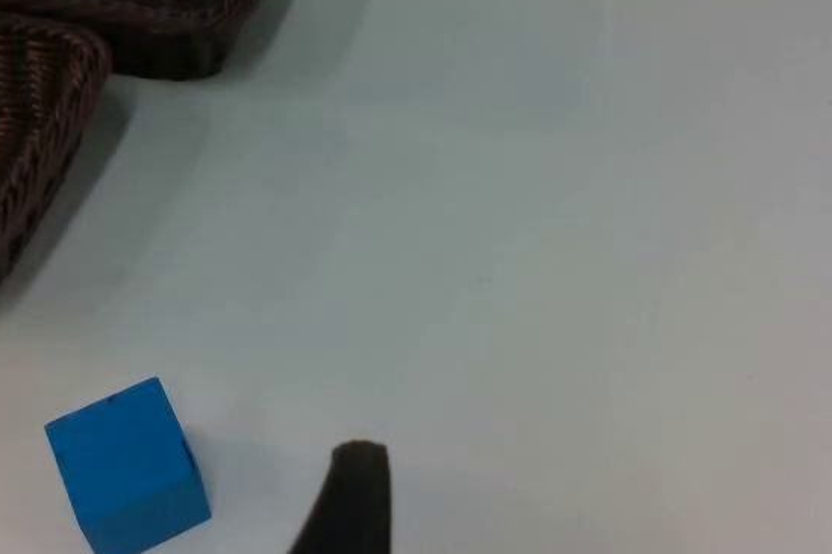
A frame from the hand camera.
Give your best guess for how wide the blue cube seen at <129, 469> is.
About 4.9cm
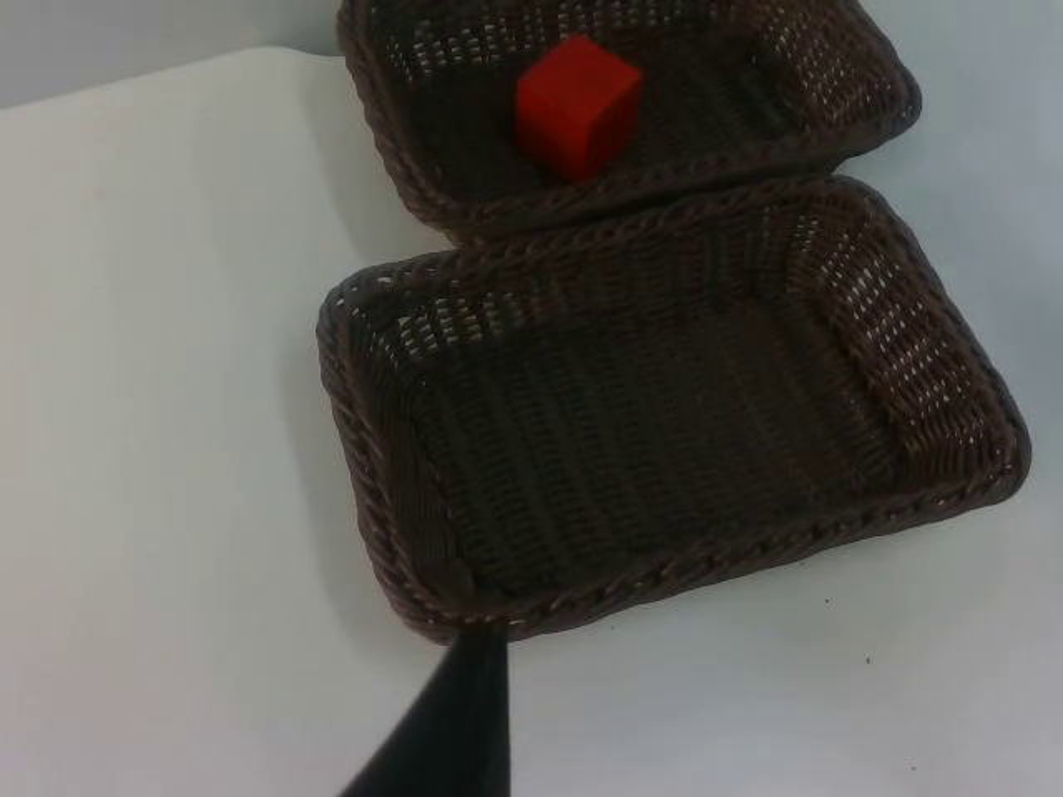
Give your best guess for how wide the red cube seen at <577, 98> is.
About 7.0cm
